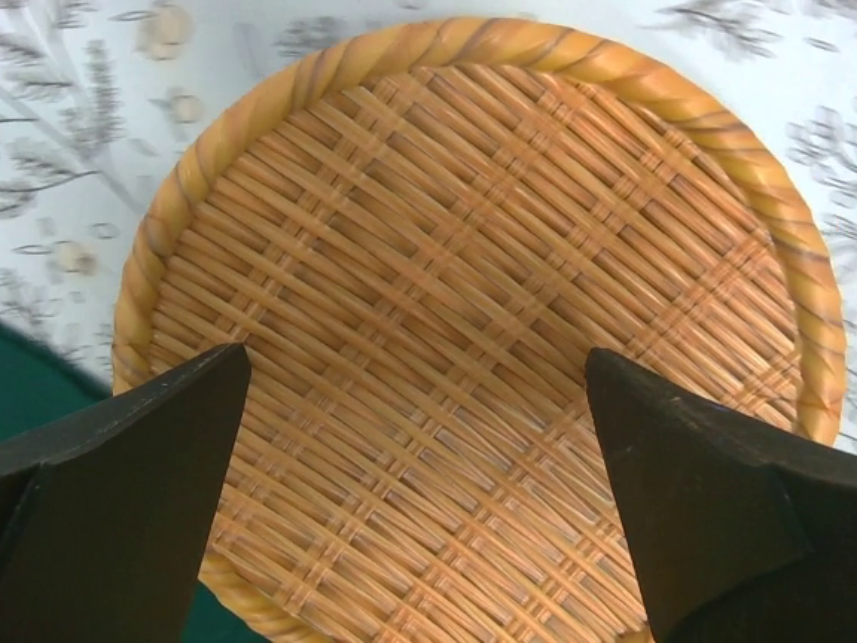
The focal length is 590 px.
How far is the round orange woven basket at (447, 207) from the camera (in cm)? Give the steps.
True size: about 18.6 cm
Edges: (115, 330), (842, 330)
Size in the image = 842 - 115 = 727 px
Depth = focal length * true size / size in the image = 590 * 18.6 / 727 = 15.1 cm
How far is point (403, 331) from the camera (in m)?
0.153
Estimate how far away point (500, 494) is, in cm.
16.3
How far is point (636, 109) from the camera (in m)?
0.137
